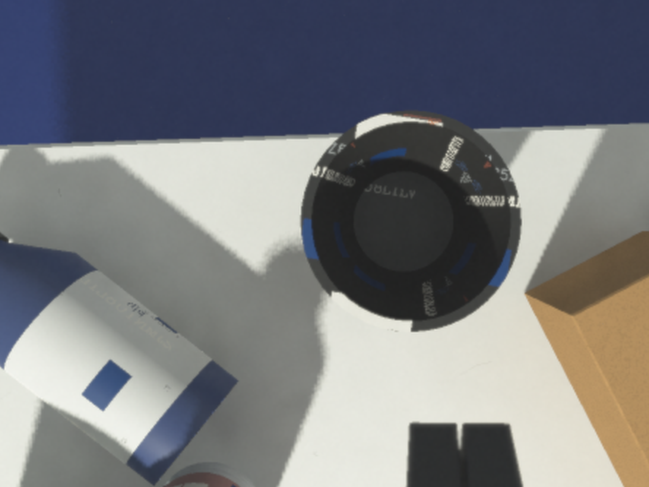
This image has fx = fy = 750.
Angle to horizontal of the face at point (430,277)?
roughly 78°
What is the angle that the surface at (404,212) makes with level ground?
roughly 0°
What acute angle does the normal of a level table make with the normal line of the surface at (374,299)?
roughly 80°
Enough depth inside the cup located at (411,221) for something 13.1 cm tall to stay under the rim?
no
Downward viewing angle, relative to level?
roughly 86°
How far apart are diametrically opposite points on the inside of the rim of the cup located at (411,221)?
roughly 7.5 cm
